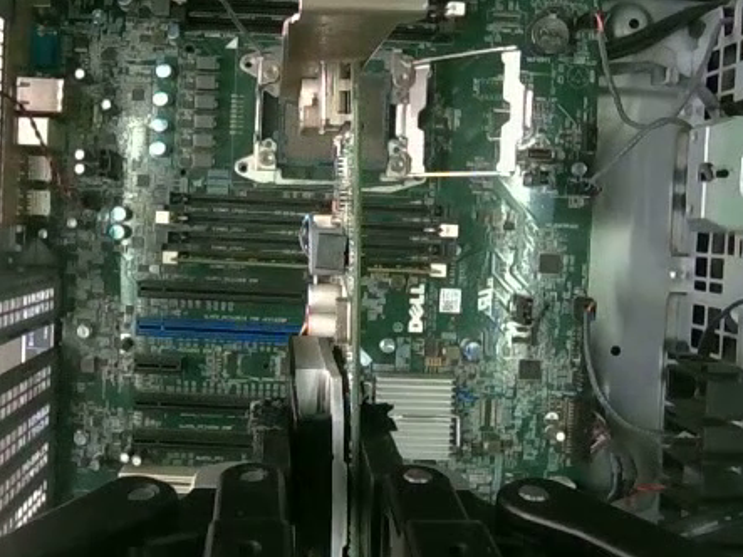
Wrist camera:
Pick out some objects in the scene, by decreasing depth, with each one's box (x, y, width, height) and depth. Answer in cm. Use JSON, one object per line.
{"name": "black cable", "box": [607, 2, 111, 58], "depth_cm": 36.5}
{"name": "silver heatsink", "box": [374, 371, 81, 90], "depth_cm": 35.4}
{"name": "silver heatsink", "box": [119, 465, 77, 32], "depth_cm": 34.7}
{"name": "black cable", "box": [587, 23, 134, 163], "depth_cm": 33.9}

